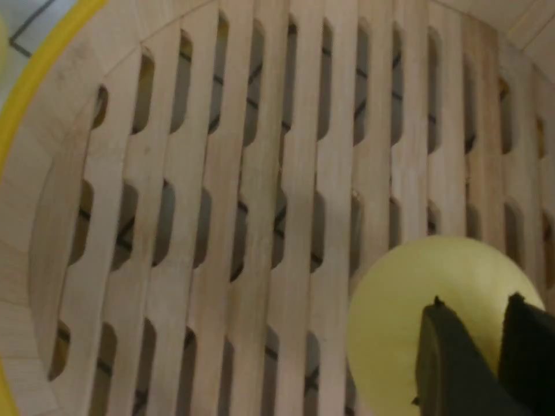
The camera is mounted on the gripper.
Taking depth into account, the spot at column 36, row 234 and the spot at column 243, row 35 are 12.2 cm apart.
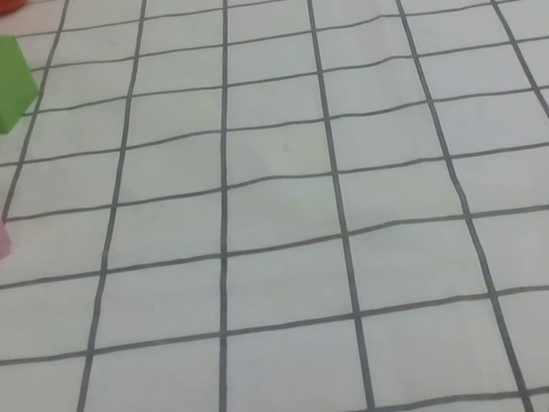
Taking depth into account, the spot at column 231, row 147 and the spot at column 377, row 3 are 13.4 cm apart.
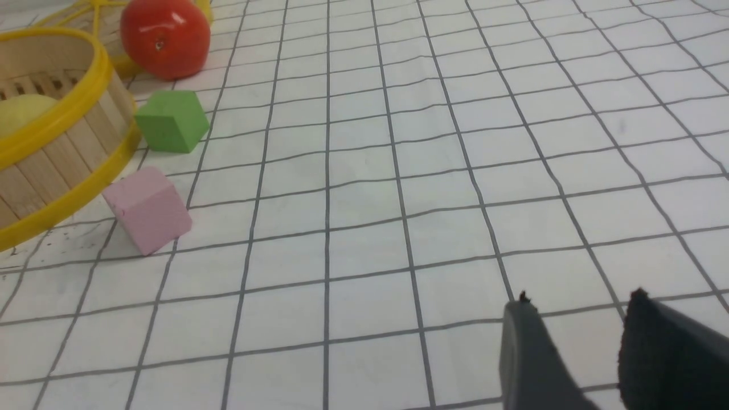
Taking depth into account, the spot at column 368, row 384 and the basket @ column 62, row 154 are 25.7 cm apart.
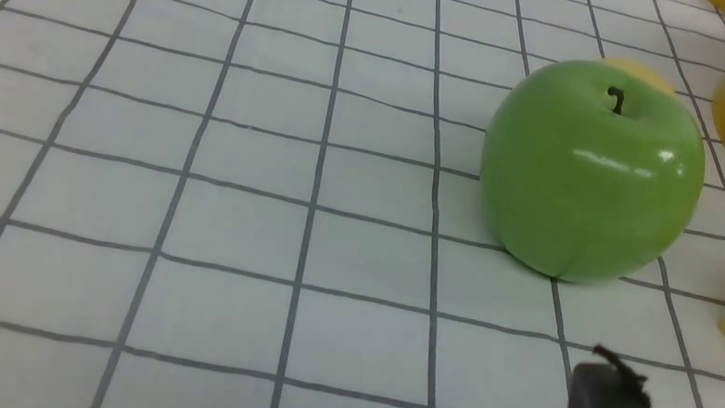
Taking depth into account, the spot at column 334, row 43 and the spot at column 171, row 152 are 12.3 cm apart.
